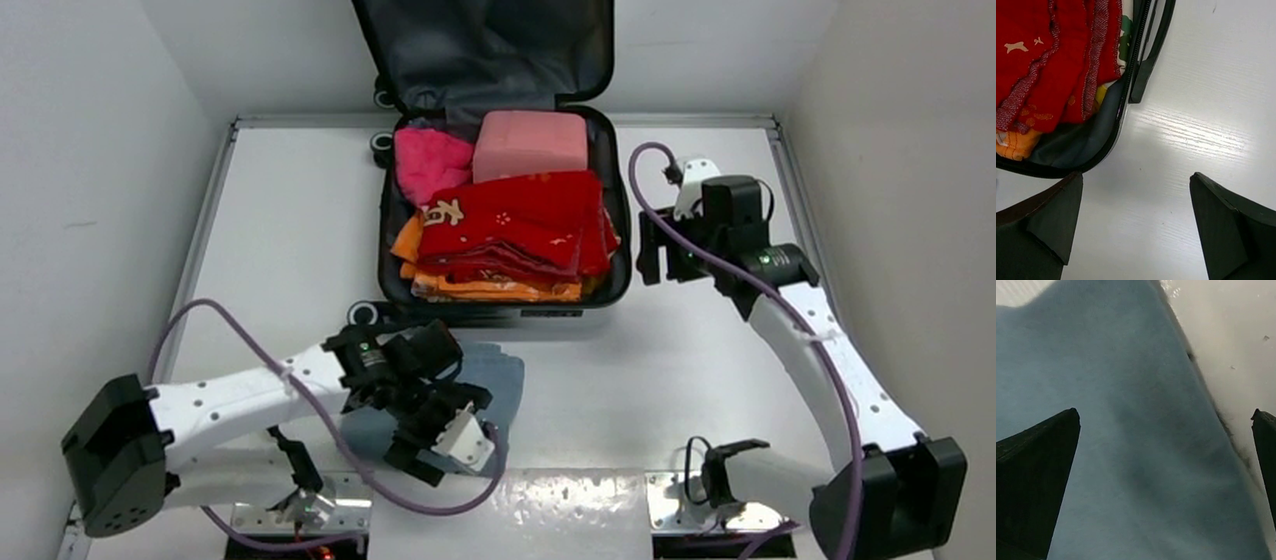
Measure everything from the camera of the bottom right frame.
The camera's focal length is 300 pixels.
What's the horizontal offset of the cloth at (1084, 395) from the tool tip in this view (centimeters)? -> Roughly 5.5 centimeters left.
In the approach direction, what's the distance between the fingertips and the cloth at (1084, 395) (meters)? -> 0.037 meters in the pointing direction.
